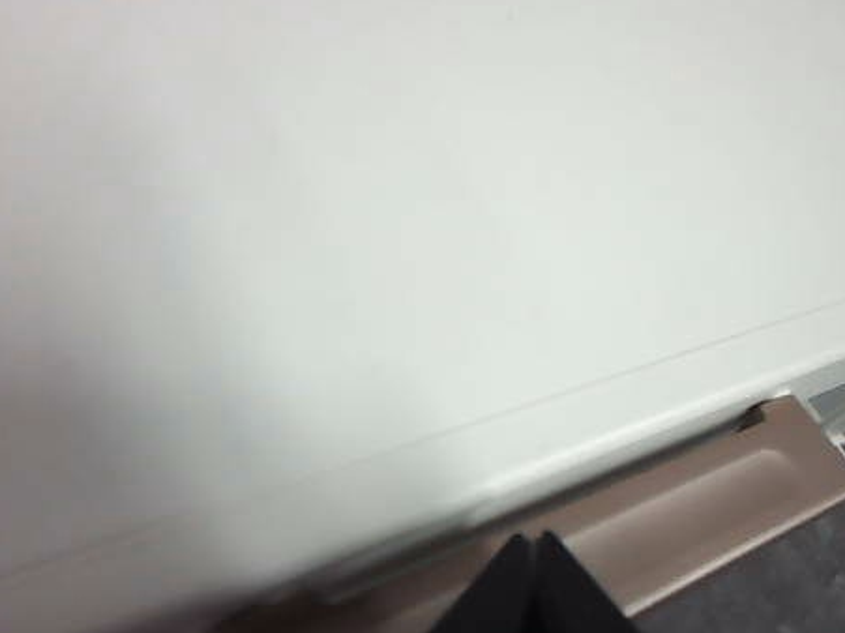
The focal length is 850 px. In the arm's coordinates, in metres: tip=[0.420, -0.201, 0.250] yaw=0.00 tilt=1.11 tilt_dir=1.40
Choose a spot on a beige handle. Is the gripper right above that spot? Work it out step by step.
Beige handle: at (709, 521)
Spot straight below the gripper: (511, 598)
Gap right in the image ≈ 0.045 m
Gap up in the image ≈ 0.028 m
Image right, in the arm's axes = (cos(yaw), sin(yaw)) = (cos(0.00), sin(0.00)) = (1.000, 0.000)
Image up, in the arm's axes = (-sin(yaw), cos(yaw)) = (0.000, 1.000)
Move = gap right * image right + gap up * image up = 0.045 * (1.000, 0.000) + 0.028 * (0.000, 1.000) = (0.045, 0.028) m
Target = tip + move = (0.420, -0.201) + (0.045, 0.028) = (0.465, -0.173) m
Length of the move = sqrt(0.045^2 + 0.028^2) = 0.053 m
Lined up (within 0.02 m)? 0.053 >= 0.02, so no
